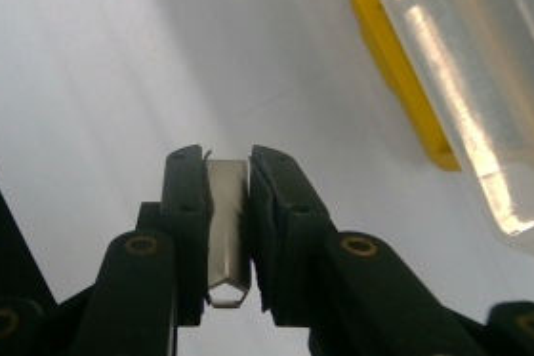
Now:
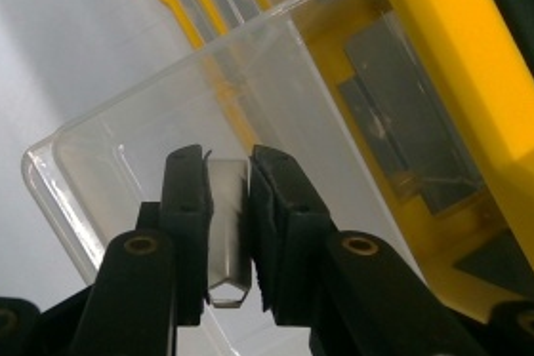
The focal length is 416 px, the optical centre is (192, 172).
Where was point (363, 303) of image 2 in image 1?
on the gripper
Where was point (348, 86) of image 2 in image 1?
out of view
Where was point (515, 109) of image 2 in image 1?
out of view
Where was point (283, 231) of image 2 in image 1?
on the gripper
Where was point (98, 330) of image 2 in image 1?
on the gripper
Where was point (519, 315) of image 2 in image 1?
on the gripper
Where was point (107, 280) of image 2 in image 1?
on the gripper
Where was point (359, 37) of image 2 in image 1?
out of view
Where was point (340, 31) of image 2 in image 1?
out of view
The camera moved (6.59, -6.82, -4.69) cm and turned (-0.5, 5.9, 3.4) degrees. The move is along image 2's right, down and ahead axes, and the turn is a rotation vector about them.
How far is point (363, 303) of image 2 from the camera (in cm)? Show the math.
In image 1: it moves with the camera, so can't triangulate
Depth ≈ 5.9 cm
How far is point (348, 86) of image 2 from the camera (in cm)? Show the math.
In image 1: out of view, so can't triangulate
Depth ≈ 18.6 cm
